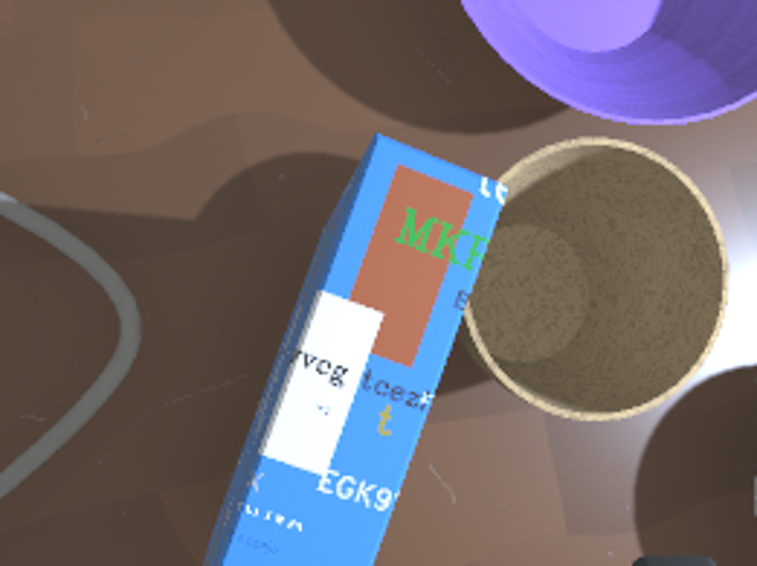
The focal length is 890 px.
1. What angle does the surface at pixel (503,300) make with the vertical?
90 deg
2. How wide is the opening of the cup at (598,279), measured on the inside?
68 millimetres
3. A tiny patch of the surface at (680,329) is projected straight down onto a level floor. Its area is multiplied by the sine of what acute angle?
7 deg
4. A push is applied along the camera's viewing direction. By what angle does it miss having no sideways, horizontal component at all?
8 deg
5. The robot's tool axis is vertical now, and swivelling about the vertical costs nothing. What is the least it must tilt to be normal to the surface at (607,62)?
49 deg
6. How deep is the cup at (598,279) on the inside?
66 millimetres
